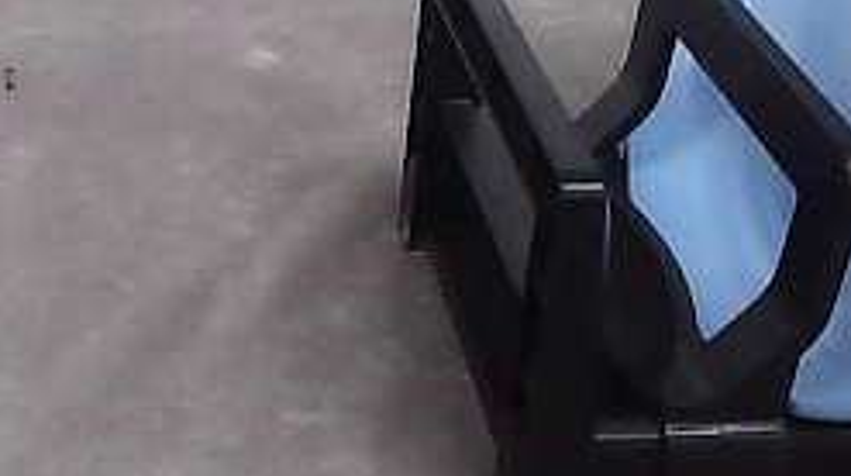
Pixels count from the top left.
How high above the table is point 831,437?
2.2 cm

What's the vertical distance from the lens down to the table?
20.6 cm

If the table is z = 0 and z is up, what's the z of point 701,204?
2.9 cm

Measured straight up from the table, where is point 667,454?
1.8 cm

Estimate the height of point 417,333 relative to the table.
0.0 cm

